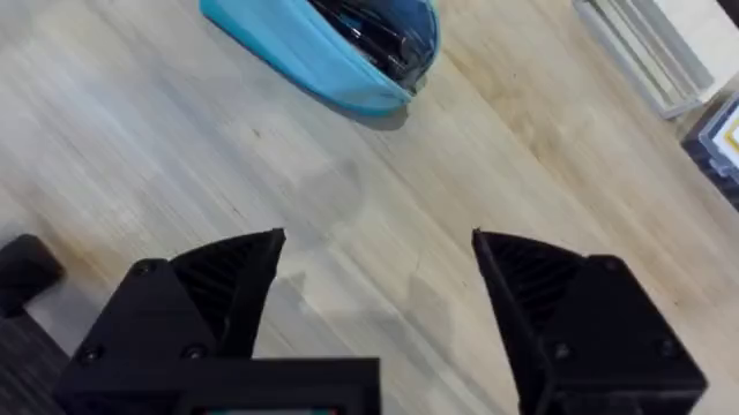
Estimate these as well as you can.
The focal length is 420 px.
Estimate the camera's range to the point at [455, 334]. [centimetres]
41.4cm.

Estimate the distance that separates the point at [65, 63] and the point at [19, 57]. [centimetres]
3.6cm.

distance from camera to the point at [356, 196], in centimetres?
41.5cm.

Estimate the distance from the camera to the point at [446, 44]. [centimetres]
46.2cm.

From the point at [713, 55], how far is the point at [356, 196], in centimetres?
43.1cm.

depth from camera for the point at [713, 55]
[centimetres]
47.2cm.

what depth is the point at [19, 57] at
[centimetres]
37.2cm.

